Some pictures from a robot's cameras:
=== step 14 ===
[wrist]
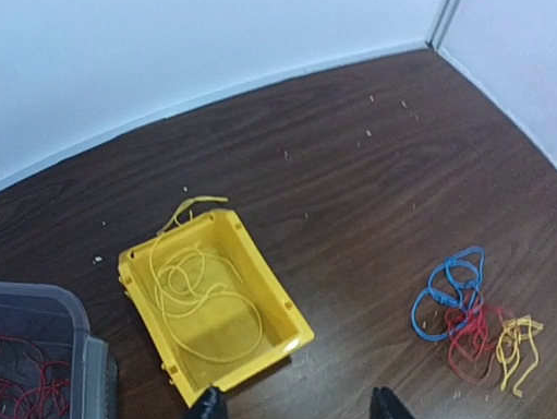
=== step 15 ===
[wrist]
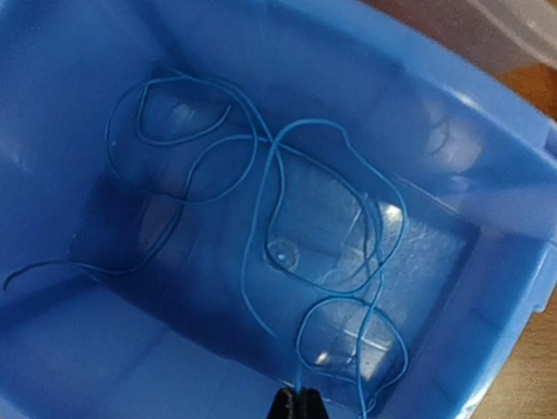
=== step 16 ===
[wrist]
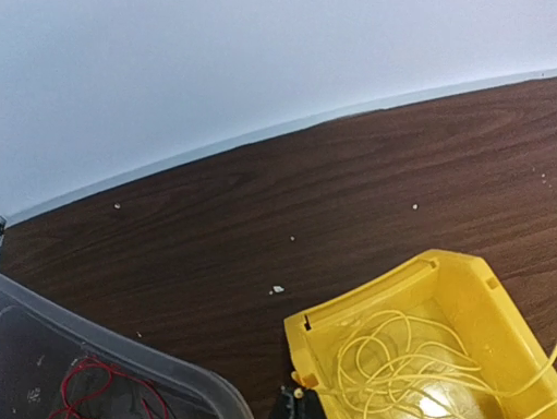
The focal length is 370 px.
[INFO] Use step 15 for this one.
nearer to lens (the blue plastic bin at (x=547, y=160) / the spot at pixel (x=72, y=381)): the blue plastic bin at (x=547, y=160)
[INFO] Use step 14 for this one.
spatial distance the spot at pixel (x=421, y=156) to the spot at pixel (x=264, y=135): 23.7 cm
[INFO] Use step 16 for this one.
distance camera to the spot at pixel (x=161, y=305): 30.3 cm
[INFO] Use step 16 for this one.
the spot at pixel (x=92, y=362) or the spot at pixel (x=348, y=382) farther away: the spot at pixel (x=92, y=362)
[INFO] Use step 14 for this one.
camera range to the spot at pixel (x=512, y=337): 37.6 cm
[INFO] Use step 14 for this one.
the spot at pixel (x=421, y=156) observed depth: 52.2 cm
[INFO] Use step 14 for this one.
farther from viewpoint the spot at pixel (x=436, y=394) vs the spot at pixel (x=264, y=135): the spot at pixel (x=264, y=135)
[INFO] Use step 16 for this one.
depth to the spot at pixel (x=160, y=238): 34.6 cm
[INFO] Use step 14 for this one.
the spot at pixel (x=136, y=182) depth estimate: 45.0 cm
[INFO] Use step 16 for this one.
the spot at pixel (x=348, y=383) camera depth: 22.3 cm
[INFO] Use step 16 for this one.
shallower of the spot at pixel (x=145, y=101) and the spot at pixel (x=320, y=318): the spot at pixel (x=320, y=318)
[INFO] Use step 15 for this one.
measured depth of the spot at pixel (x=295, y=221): 18.6 cm
